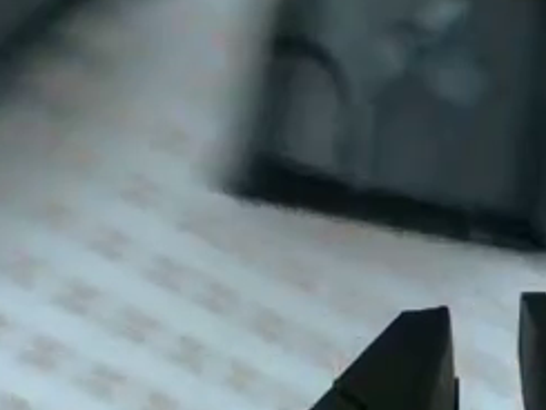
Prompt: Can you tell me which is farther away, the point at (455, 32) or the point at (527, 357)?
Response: the point at (455, 32)

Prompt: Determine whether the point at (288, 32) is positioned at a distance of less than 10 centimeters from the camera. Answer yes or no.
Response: no

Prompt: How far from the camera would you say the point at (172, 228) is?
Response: 14.7 centimeters

